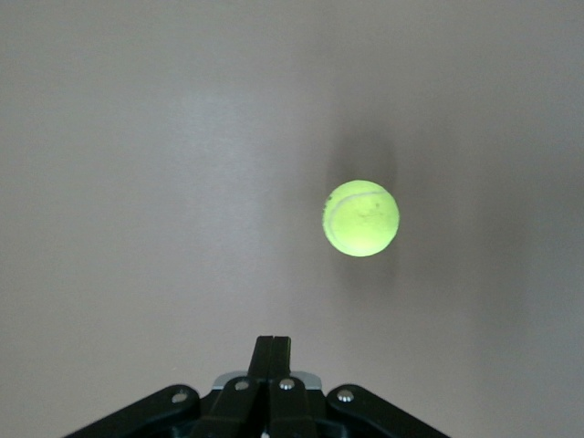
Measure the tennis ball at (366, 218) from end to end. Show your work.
Actual span: about 5.8 cm
Endpoints: (323, 213), (398, 223)
Span in pixels = sqrt((398 - 323)^2 + (223 - 213)^2) = 76 px
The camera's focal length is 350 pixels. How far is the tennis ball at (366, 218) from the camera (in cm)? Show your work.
Distance from the camera = focal length * actual span / span in pixels = 350 * 5.8 / 76 = 26.7 cm
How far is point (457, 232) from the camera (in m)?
0.34
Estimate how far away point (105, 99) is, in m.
0.32
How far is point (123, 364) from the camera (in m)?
0.35
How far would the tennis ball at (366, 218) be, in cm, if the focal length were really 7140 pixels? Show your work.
Distance from the camera = focal length * actual span / span in pixels = 7140 * 5.8 / 76 = 544.9 cm
